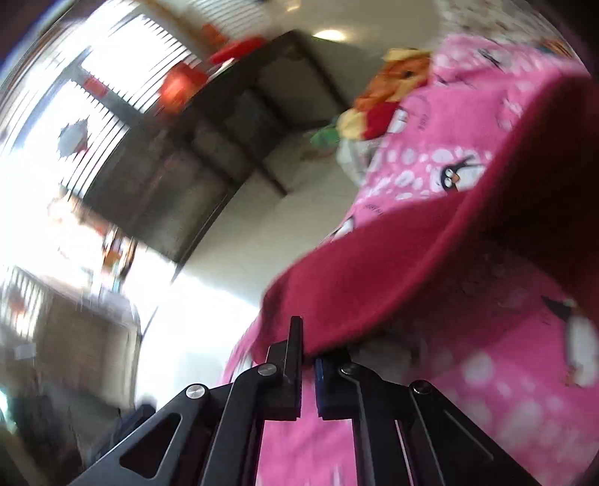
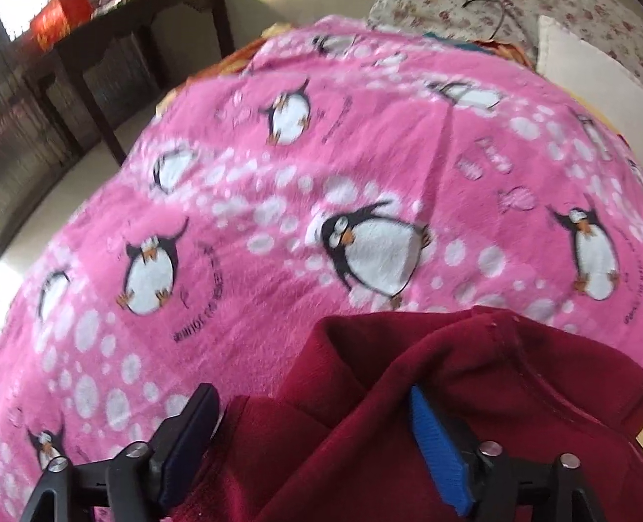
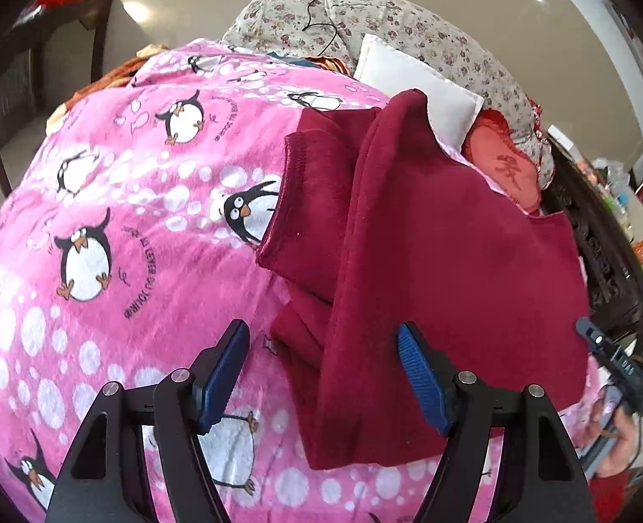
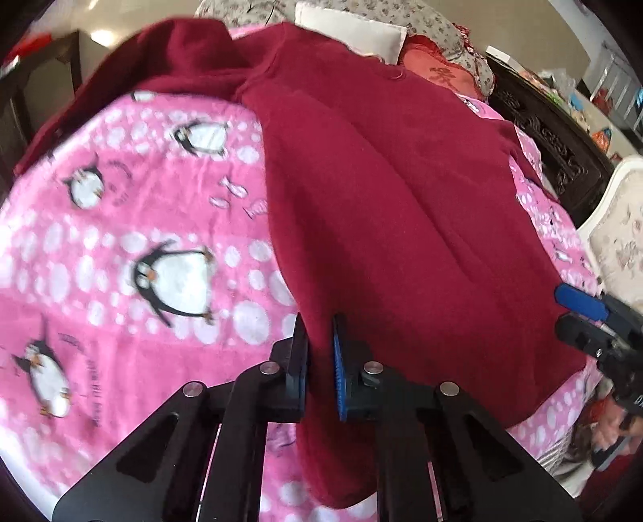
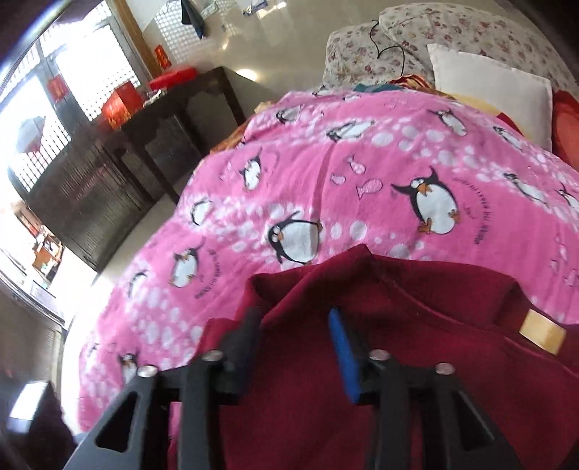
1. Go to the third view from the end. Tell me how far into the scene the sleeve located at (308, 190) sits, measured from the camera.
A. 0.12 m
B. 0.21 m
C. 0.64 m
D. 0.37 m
A. 0.12 m
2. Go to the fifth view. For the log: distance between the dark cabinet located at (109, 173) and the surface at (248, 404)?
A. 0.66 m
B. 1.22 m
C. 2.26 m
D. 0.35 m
C. 2.26 m
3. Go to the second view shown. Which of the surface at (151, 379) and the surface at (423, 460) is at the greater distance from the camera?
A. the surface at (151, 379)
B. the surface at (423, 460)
A. the surface at (151, 379)
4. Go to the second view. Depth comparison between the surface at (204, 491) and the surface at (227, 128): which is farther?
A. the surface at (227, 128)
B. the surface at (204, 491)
A. the surface at (227, 128)
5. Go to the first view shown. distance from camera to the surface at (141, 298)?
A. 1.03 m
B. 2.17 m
B. 2.17 m
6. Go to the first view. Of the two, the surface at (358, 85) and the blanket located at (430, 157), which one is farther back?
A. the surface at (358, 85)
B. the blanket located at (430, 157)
A. the surface at (358, 85)
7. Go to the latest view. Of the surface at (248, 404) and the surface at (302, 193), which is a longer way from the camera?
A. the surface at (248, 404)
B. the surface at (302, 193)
B. the surface at (302, 193)
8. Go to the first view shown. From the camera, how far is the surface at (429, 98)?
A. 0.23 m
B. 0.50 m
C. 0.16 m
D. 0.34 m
C. 0.16 m
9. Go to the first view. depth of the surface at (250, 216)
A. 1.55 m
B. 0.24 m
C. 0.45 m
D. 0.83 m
A. 1.55 m
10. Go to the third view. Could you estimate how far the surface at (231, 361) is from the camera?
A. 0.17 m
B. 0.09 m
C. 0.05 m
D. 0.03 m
B. 0.09 m
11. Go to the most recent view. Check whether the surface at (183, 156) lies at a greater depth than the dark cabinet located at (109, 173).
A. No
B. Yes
B. Yes
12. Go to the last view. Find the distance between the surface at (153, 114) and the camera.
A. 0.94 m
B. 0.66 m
A. 0.94 m
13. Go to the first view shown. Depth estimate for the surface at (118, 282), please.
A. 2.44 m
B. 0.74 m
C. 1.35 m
A. 2.44 m
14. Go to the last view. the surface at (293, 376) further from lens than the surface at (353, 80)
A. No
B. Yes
A. No
